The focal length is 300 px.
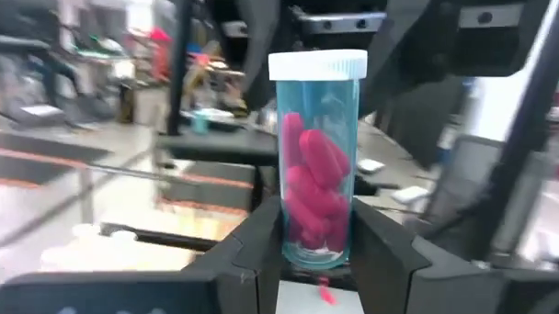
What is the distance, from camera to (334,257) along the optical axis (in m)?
0.09

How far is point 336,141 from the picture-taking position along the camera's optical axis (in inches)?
3.13

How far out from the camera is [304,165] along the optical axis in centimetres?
8.2

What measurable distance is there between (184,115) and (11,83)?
386.6 cm

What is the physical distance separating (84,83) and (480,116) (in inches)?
208.42

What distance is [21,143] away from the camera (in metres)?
3.04

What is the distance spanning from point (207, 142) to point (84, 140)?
125.91 inches

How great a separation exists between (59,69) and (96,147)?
130.9cm

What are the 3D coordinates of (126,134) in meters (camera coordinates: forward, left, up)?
(3.787, 1.931, 0.283)

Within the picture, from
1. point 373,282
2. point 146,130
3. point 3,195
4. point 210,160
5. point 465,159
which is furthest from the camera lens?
point 146,130

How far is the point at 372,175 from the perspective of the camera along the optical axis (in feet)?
3.38

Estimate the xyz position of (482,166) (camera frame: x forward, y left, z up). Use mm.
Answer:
(1572, -1097, -53)

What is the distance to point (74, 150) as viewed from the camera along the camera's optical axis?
310.8 cm

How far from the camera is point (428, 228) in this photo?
0.54 metres

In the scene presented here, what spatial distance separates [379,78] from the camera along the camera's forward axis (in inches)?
4.68

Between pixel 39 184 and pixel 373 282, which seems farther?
pixel 39 184

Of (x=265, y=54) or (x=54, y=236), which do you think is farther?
(x=54, y=236)

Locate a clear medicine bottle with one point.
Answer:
(317, 164)
